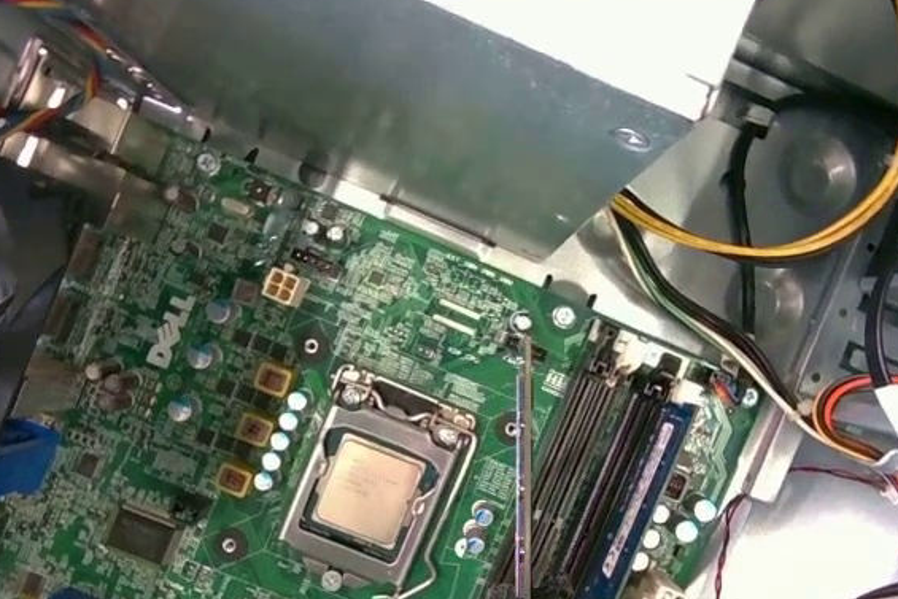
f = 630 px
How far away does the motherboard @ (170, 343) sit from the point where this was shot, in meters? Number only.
0.216
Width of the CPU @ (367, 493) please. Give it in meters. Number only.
0.031
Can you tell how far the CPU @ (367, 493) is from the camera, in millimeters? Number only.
214
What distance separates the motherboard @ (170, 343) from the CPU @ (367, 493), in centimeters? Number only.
8.5
